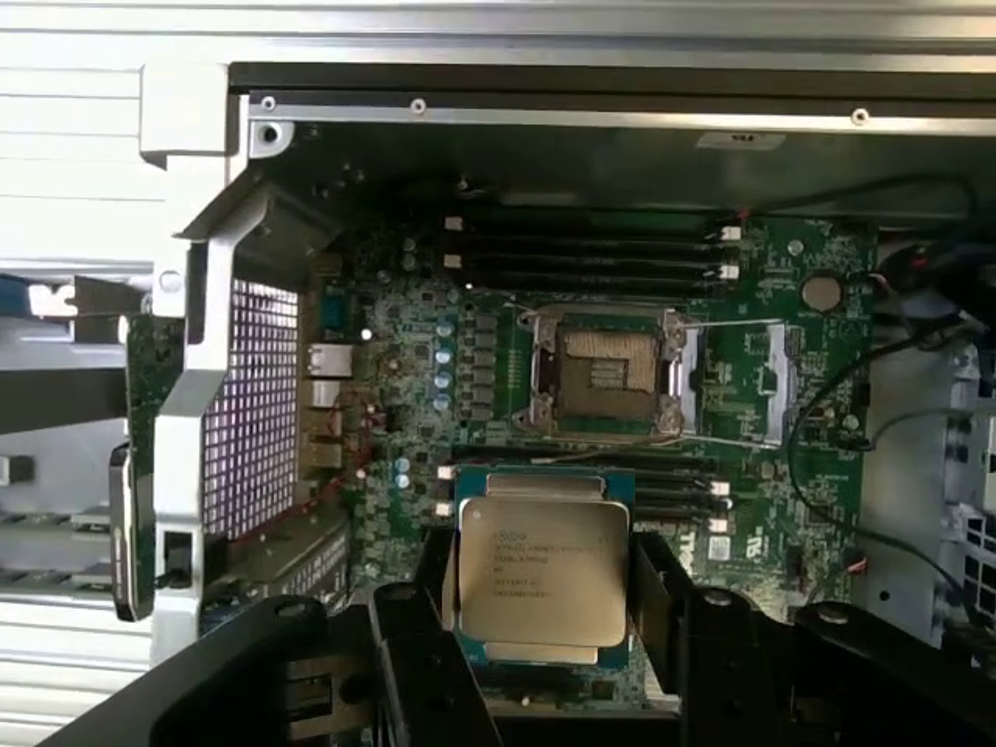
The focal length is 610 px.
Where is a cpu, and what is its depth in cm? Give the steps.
Position in the image: (540, 568)
Endpoints: (535, 662), (542, 468)
Span in the image = sqrt((542 - 535)^2 + (662 - 468)^2) = 194 px
Actual span ≈ 4.3 cm
Depth = focal length * actual span / span in the image = 610 * 4.3 / 194 = 13.5 cm
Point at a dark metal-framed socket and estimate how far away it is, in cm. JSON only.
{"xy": [604, 371], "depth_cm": 34.2}
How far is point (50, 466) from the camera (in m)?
0.382
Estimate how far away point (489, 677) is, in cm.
35.4
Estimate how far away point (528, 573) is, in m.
0.136
